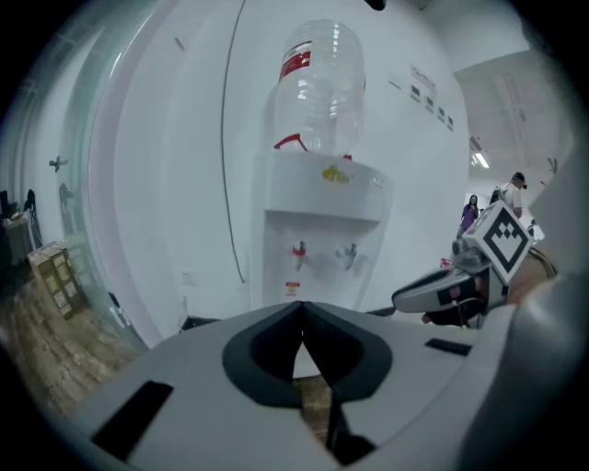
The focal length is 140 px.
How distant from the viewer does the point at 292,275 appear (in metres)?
0.326

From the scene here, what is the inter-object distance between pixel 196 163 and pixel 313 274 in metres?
0.551

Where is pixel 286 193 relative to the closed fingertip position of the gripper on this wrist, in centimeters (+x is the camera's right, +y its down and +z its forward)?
(-2.5, -12.6, 12.3)

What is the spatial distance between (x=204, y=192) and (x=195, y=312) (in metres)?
0.639

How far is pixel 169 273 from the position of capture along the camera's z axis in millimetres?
494

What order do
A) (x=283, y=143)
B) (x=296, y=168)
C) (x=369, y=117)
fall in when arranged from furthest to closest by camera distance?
(x=369, y=117) > (x=283, y=143) > (x=296, y=168)

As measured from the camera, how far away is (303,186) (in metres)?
0.233

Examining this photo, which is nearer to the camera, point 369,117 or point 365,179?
point 365,179

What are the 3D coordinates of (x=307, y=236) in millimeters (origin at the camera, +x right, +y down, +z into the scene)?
(24, 3, 299)

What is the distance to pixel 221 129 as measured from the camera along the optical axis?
39.0 centimetres

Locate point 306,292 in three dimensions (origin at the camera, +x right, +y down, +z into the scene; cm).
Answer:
(2.7, 14.8, 34.7)

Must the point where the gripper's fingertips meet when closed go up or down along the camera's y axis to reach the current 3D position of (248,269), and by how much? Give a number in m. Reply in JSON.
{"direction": "down", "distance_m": 0.090}

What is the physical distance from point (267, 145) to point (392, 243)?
0.755 metres

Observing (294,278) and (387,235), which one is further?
(387,235)

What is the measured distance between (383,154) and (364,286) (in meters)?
0.574

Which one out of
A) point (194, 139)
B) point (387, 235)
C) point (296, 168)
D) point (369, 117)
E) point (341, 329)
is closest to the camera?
point (341, 329)

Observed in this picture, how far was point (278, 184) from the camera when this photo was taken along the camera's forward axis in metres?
0.227

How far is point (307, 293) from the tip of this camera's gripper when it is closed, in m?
0.261

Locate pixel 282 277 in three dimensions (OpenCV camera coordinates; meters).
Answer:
(-0.032, 0.100, 0.323)

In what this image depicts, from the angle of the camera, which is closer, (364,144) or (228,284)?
(364,144)

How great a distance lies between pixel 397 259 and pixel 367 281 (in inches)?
21.83

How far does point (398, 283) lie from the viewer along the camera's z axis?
78.5cm

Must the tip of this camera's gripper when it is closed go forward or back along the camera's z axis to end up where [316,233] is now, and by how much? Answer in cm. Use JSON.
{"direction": "forward", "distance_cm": 19.0}

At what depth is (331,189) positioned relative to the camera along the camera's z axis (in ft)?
0.794

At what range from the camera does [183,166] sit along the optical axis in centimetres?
40.5

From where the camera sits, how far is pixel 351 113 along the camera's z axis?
44.3cm

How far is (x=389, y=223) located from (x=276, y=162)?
652mm
